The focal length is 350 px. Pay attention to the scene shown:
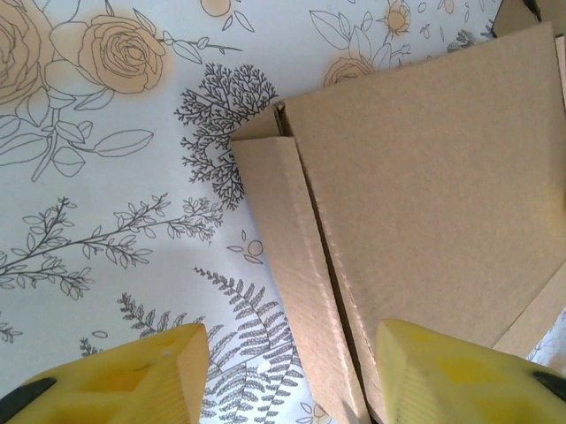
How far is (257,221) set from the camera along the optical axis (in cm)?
14.4

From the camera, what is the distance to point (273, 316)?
16.3 cm

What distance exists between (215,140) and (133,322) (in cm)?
7.8

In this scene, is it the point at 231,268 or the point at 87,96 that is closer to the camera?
the point at 87,96

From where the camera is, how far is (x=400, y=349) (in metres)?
0.074

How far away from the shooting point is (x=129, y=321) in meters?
0.130

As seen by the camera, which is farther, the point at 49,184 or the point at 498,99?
the point at 498,99

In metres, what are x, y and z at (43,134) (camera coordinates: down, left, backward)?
(-0.025, 0.079, -0.111)

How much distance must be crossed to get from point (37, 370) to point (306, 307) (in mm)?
97

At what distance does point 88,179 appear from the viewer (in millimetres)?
118

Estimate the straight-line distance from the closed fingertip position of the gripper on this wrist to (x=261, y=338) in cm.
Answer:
7.2

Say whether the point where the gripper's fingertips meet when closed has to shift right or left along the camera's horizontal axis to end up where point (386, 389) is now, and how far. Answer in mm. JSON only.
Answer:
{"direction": "right", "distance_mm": 23}

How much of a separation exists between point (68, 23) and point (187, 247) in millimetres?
87

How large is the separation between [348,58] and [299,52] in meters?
0.030

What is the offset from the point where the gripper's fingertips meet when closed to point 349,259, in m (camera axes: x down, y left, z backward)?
(-0.018, -0.021, -0.029)

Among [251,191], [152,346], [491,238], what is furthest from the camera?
[491,238]

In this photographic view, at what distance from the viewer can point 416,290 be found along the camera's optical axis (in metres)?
0.141

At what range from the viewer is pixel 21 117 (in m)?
0.107

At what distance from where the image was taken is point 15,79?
10.6cm

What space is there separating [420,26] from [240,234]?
6.21 inches

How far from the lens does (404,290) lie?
137 mm

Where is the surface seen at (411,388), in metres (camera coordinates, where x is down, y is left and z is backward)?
(0.035, -0.025, -0.068)

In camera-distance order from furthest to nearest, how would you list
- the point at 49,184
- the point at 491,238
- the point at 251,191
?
the point at 491,238, the point at 251,191, the point at 49,184

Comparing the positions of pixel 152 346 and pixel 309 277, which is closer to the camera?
pixel 152 346

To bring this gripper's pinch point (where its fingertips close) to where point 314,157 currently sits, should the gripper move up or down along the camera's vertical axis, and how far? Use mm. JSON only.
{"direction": "up", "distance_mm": 53}

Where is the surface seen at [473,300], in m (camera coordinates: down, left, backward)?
(0.042, -0.089, -0.163)

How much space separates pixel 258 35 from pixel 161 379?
0.442ft
